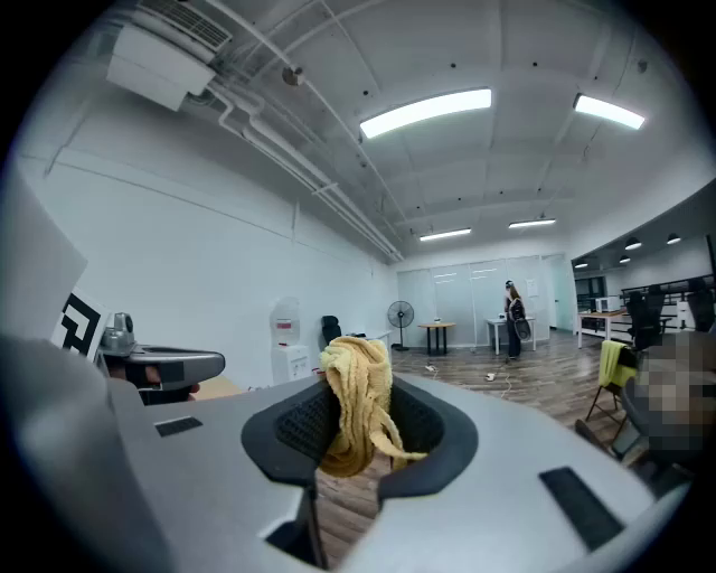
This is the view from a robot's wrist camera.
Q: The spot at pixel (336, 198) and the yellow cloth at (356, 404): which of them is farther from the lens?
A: the spot at pixel (336, 198)
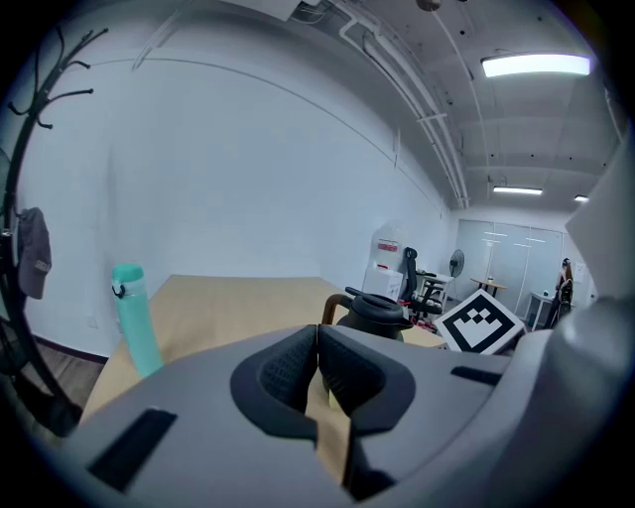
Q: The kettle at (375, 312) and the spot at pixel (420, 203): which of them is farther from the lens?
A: the spot at pixel (420, 203)
